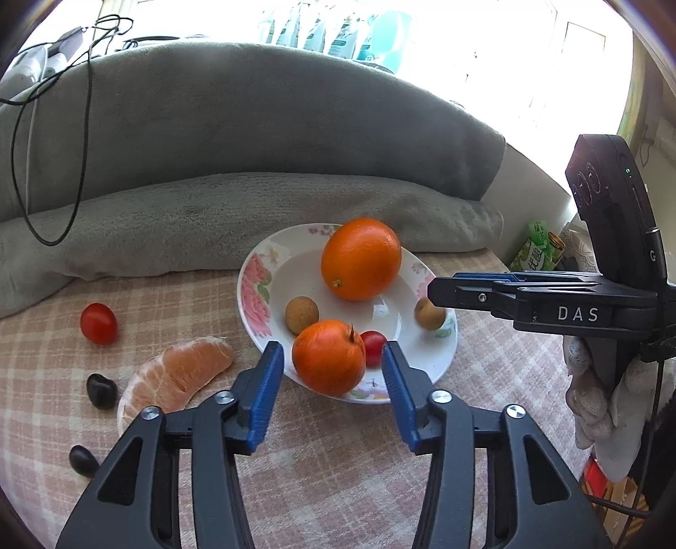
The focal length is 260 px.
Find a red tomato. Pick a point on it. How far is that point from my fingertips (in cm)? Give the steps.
Where the fingertips would meet: pixel (332, 348), depth ~ 13.1 cm
Red tomato: pixel (374, 340), depth ~ 17.8 cm
Ahead = object depth - fingertip depth = 17.8 - 13.1 = 4.7 cm
Right of the fingertips ~ 2.9 cm
Down from the fingertips ~ 0.7 cm
Total distance = sqrt(ahead**2 + right**2 + down**2) = sqrt(4.7**2 + 2.9**2 + 0.7**2) = 5.6 cm
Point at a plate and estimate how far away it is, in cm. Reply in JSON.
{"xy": [280, 269], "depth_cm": 21.3}
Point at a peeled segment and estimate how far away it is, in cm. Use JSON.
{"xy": [170, 378], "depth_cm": 12.7}
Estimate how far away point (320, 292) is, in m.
0.22
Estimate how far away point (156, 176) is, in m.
0.18
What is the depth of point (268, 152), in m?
0.21
